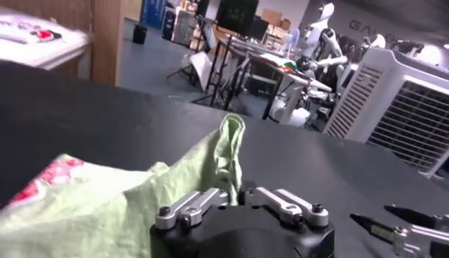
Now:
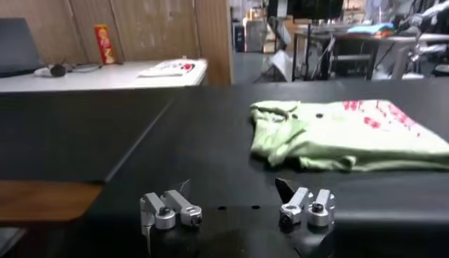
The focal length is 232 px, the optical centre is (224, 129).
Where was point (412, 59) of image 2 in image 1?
[303, 98]
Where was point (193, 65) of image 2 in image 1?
[57, 35]
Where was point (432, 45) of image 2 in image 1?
[319, 90]
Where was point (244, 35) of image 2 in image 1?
[174, 23]
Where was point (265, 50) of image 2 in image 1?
[191, 46]
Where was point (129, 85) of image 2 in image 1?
out of view
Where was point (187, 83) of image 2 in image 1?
[22, 58]
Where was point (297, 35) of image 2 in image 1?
[221, 42]
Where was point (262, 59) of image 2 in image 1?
[183, 54]
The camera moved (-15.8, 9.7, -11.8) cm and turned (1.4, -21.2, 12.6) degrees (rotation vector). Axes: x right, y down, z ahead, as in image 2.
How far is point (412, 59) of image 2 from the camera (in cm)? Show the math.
In image 1: (303, 98)
Lens distortion: small
With the camera's turn undone = (303, 98) rotated by (-1.4, 21.2, -12.6) degrees = (406, 66)
Disparity in y = 66 - 59 = 7 px, too small to triangulate
Depth by eye: about 188.7 cm
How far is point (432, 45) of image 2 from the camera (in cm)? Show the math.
In image 1: (319, 90)
Lens distortion: small
With the camera's turn undone = (319, 90) rotated by (-1.4, 21.2, -12.6) degrees = (427, 51)
Disparity in y = 51 - 45 = 6 px, too small to triangulate
Depth by eye: about 187.1 cm
